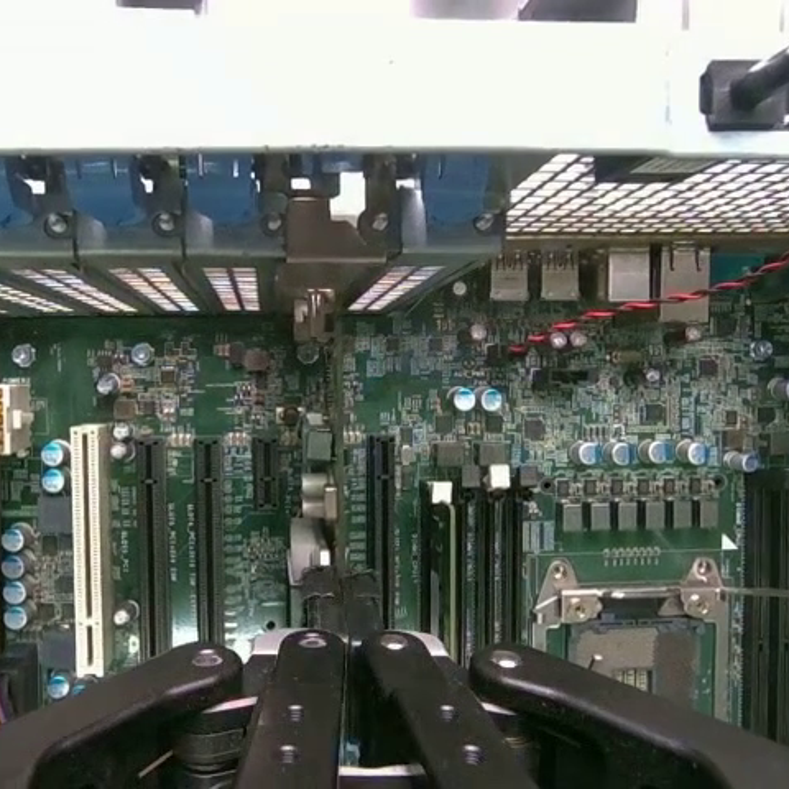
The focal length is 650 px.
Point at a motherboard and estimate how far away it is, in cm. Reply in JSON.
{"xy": [539, 484], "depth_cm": 23.8}
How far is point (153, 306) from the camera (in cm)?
20.4
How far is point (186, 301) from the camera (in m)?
0.196
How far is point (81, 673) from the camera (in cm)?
21.8
